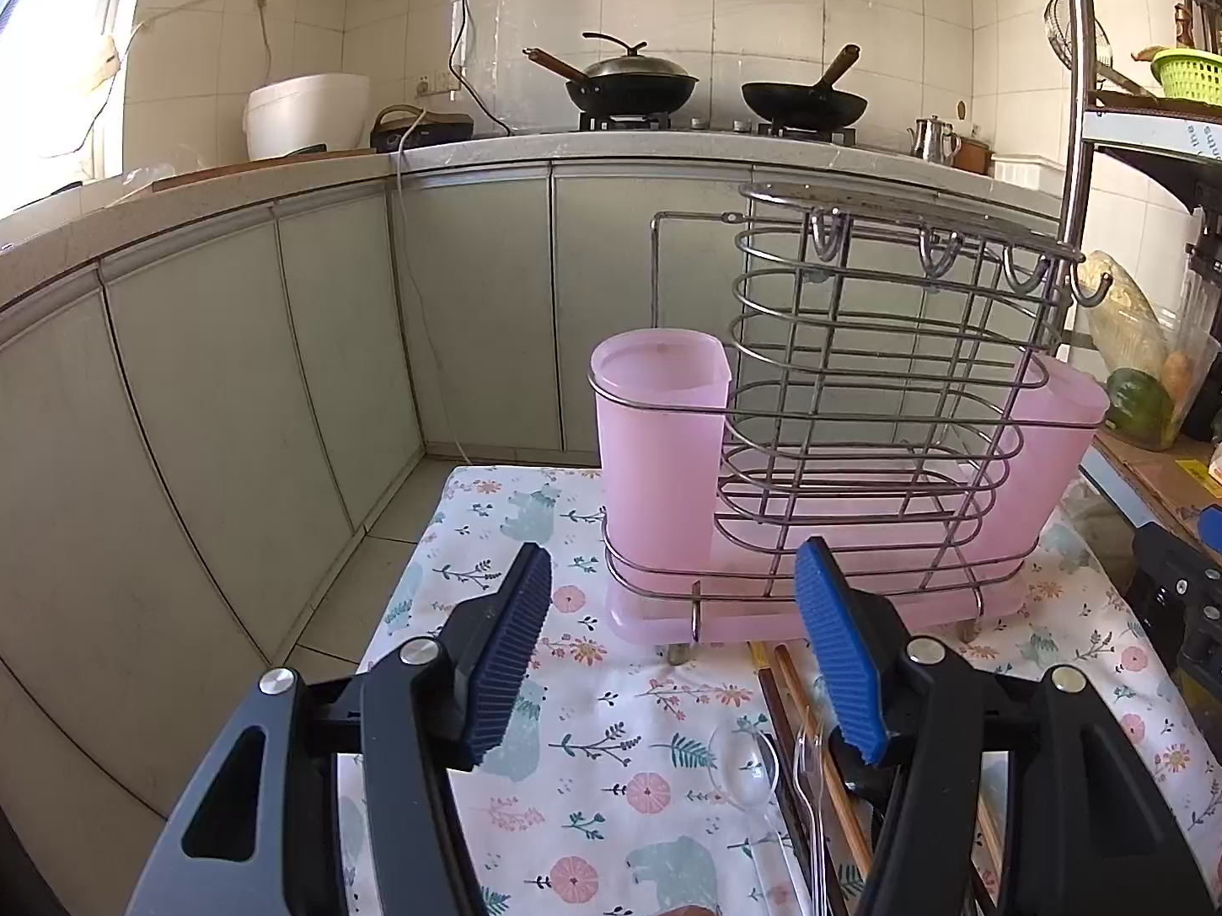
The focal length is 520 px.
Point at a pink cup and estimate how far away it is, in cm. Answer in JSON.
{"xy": [659, 459], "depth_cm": 22.3}
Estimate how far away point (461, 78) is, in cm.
127.3
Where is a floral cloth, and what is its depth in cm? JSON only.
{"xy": [597, 817], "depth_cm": 18.3}
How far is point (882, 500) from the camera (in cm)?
33.7
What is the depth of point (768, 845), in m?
0.17
